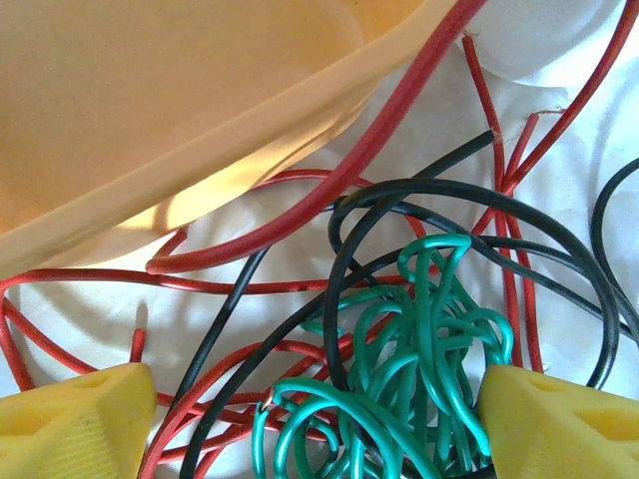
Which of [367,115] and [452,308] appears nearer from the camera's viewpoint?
[452,308]

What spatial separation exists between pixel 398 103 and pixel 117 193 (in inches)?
2.00

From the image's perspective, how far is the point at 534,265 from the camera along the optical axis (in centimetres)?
13.3

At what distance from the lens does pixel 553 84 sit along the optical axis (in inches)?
5.67

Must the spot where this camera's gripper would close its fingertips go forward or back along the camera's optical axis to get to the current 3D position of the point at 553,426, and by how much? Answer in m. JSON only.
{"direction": "back", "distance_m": 0.027}

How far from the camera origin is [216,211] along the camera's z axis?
0.419 feet

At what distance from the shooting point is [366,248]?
0.130m

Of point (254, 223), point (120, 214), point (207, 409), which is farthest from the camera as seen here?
point (254, 223)

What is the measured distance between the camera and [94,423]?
7.1 cm

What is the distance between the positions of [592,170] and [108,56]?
0.173 m

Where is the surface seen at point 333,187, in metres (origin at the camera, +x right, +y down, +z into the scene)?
(0.004, -0.011, 0.075)

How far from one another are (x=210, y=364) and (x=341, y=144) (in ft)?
0.274

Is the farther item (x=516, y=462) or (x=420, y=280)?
(x=420, y=280)

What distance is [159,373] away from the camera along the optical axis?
119mm

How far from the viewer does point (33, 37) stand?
129mm

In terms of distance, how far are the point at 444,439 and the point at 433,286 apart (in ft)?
0.129

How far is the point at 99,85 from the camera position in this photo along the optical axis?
128 millimetres

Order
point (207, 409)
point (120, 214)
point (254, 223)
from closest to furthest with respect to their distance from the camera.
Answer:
1. point (120, 214)
2. point (207, 409)
3. point (254, 223)

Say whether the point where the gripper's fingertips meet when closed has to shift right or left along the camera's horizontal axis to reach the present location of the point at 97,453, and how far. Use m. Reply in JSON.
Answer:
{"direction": "left", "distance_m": 0.041}

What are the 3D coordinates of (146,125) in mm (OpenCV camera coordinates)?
(-54, -38, 127)

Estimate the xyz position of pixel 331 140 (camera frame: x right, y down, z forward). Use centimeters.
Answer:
(0.6, -3.5, 13.3)

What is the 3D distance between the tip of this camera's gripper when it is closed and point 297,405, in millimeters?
19

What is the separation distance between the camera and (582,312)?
0.131m

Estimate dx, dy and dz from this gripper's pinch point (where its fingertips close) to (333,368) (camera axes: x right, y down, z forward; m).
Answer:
(0.005, -0.002, 0.007)

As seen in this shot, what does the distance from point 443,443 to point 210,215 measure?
0.094 metres

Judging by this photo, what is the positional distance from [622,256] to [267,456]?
5.37 inches
